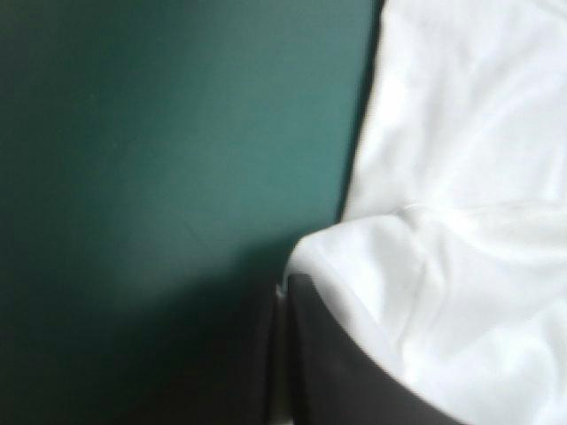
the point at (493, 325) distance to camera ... 17 cm
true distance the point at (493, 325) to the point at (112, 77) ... 16 cm
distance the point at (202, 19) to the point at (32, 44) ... 5 cm
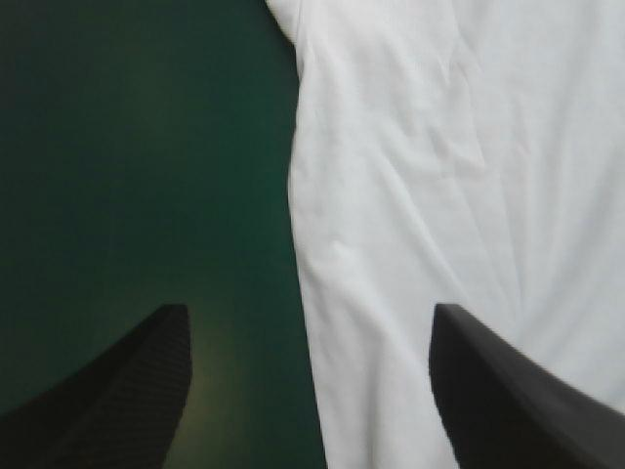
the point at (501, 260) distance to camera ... 27 cm
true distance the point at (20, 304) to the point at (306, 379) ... 19 cm
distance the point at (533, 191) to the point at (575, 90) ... 7 cm
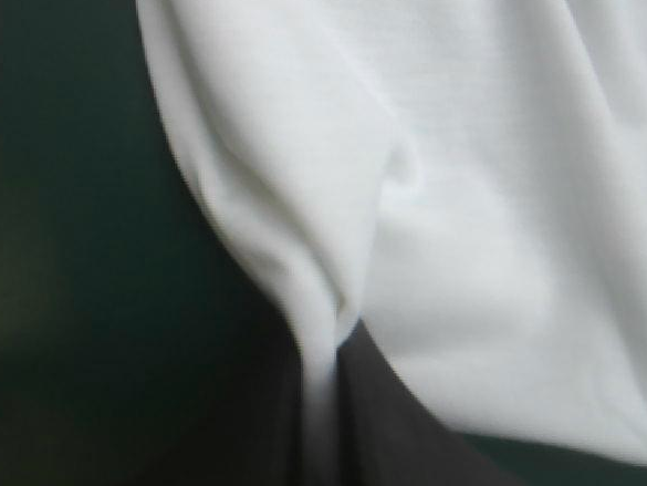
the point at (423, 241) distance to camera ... 12 cm
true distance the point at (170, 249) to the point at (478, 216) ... 7 cm
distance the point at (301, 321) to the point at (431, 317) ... 3 cm
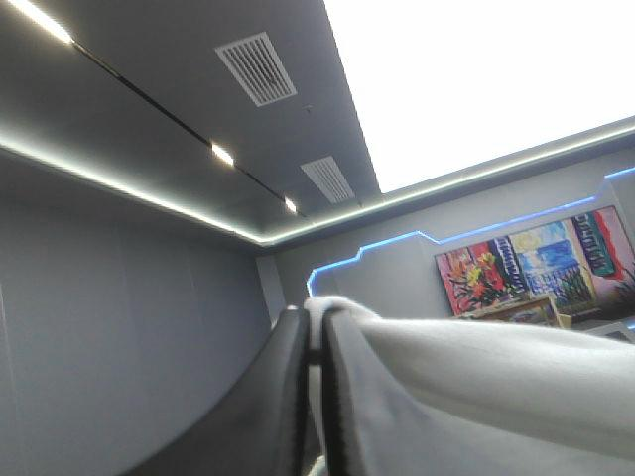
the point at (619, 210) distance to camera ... 535 cm
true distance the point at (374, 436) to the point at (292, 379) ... 2 cm
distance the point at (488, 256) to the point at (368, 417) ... 580 cm
